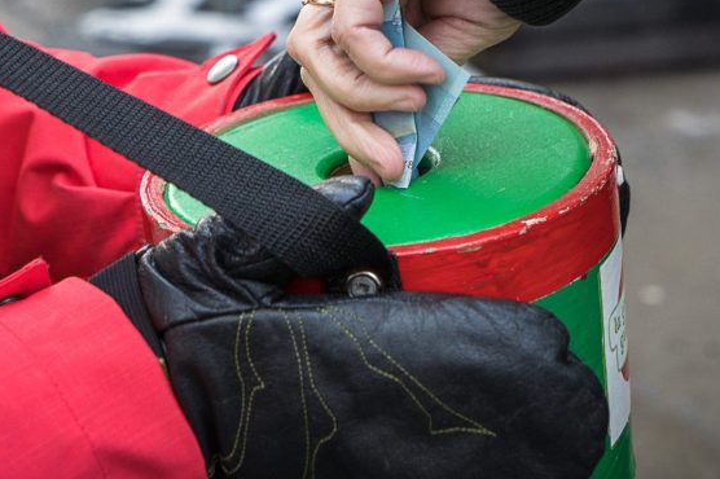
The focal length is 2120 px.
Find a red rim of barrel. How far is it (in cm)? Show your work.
Location: (487, 250)
Opposite edges: (141, 200), (619, 231)
Span in the image = sqrt((619 - 141)**2 + (231 - 200)**2) = 479 px
Real span ~ 21.0 cm
Distance = focal length * real span / span in the image = 2120 * 21.0 / 479 = 92.9 cm
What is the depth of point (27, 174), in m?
1.111
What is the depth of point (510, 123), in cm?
105.3
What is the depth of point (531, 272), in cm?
92.8
